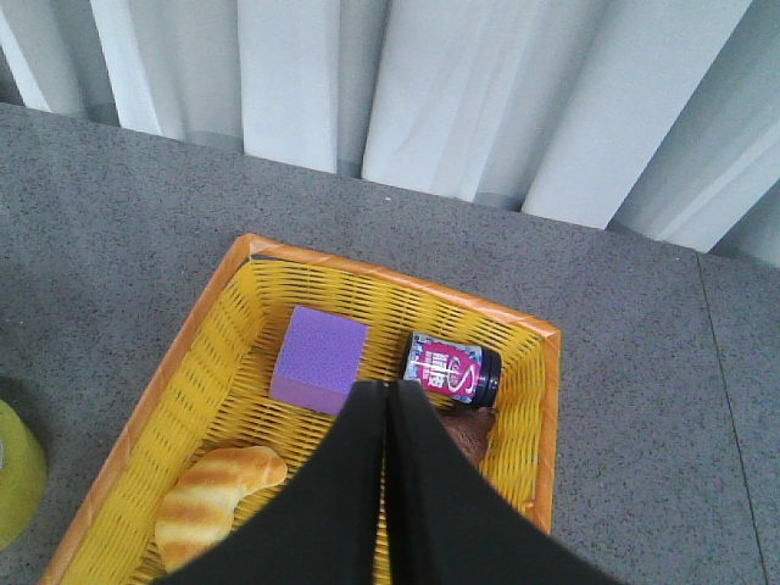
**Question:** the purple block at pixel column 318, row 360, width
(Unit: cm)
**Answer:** Roughly 5.9 centimetres.

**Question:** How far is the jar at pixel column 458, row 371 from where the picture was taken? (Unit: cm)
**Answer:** Roughly 48.6 centimetres from the viewpoint.

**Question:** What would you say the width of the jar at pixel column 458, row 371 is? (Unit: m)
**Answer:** Best guess: 0.042 metres.

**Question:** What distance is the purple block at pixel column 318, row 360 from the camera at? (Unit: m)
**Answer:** It's 0.450 metres away.

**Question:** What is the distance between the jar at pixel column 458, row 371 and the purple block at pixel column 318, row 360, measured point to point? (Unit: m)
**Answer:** ~0.116 metres

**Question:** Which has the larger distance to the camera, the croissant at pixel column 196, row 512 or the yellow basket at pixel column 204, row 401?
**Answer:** The yellow basket.

